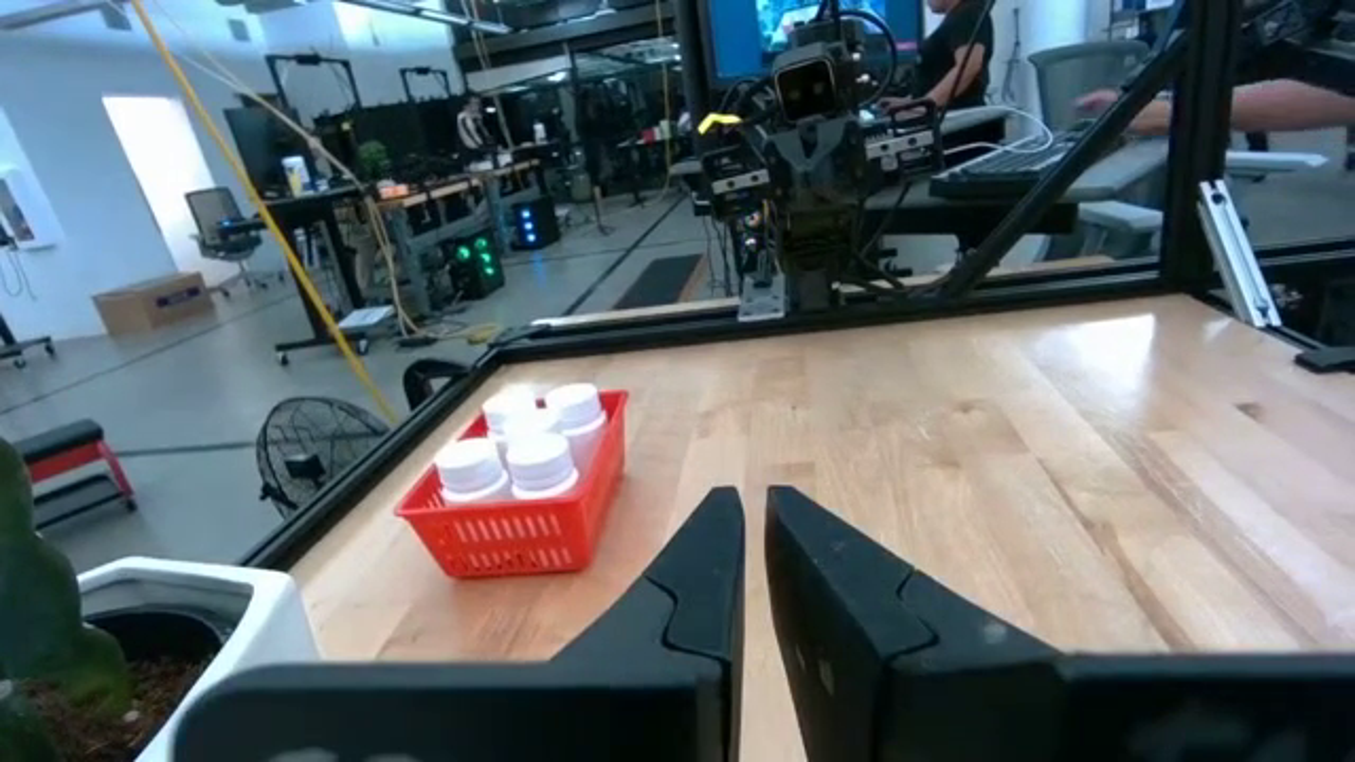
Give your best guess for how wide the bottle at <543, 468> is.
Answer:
1.4 inches
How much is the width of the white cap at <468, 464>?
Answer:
1.3 inches
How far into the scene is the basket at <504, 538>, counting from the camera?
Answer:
15.3 inches
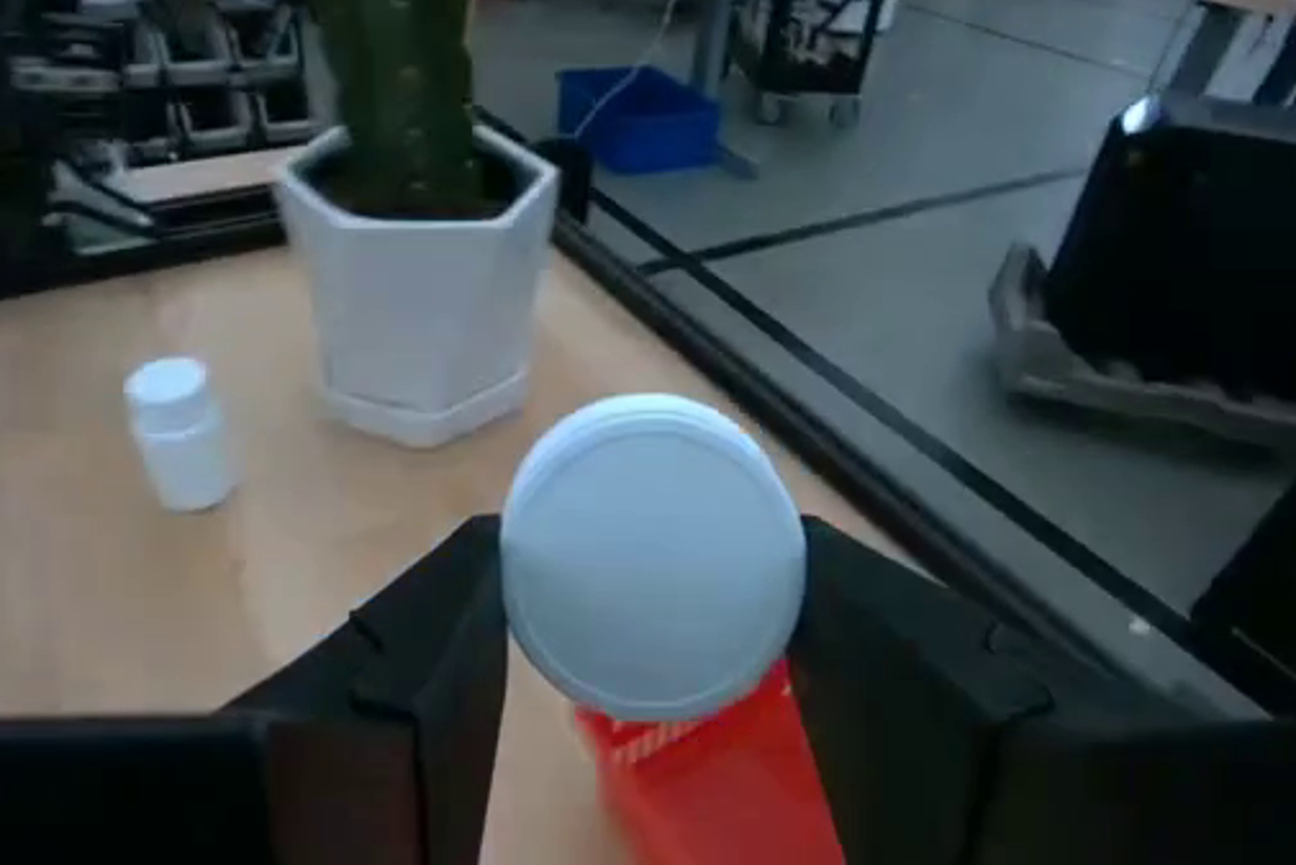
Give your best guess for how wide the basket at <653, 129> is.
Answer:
21.4 inches
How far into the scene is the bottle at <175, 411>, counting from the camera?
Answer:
15.1 inches
